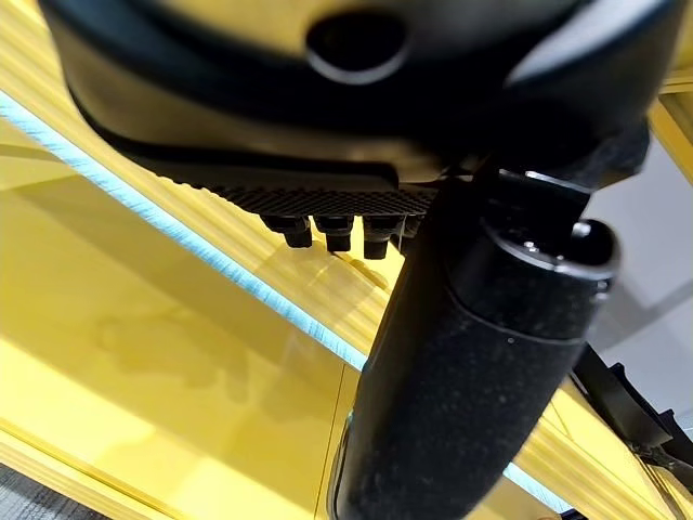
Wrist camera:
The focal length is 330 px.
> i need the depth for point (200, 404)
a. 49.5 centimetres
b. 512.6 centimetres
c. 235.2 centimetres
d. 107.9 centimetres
a
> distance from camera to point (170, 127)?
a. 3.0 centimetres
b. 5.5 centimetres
b
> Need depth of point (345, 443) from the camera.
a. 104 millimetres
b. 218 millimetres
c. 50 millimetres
a
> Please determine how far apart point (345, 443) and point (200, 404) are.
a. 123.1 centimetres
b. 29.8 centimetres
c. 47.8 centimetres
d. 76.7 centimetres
c
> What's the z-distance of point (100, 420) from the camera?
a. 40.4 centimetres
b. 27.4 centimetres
a
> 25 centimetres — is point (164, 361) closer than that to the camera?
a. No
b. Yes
a
